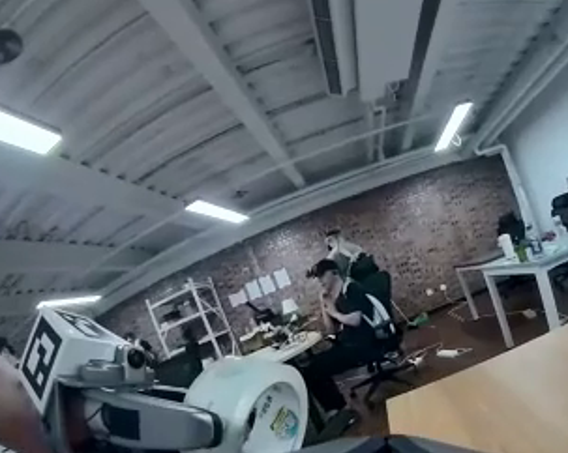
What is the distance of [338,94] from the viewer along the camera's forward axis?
8.176 ft

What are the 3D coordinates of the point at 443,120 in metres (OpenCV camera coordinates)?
(2.090, -1.603, 3.582)

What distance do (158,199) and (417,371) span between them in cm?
348.8

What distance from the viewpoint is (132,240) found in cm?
376.9

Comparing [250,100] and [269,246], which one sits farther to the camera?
[269,246]

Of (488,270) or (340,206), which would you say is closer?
(488,270)

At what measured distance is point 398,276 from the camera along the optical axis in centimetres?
400.2

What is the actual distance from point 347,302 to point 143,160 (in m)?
2.459

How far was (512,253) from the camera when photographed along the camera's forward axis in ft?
5.005

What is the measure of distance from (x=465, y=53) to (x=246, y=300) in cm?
442.1

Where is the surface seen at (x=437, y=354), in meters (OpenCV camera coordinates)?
(1.356, 1.152, 2.125)

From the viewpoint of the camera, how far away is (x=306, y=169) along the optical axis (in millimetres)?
4224

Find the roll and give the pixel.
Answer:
(250, 409)

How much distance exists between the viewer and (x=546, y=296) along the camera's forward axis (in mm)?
1074

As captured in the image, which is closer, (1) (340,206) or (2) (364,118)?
(2) (364,118)

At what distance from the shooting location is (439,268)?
3815 mm

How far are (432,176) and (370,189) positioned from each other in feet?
3.284

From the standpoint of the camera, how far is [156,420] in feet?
0.520
